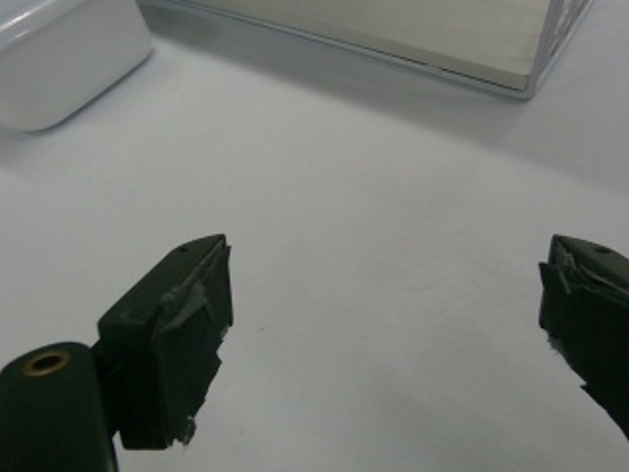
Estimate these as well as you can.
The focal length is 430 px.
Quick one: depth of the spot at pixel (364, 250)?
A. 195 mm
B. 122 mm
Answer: A. 195 mm
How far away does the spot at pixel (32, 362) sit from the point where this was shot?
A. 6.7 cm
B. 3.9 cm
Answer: A. 6.7 cm
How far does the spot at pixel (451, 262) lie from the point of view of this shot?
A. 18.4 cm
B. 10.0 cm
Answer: A. 18.4 cm
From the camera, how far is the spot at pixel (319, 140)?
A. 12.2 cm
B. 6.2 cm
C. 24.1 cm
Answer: C. 24.1 cm
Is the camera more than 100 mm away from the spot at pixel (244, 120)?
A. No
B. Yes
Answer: B. Yes
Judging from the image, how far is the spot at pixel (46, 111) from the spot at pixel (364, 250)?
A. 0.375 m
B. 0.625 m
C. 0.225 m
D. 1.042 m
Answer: C. 0.225 m
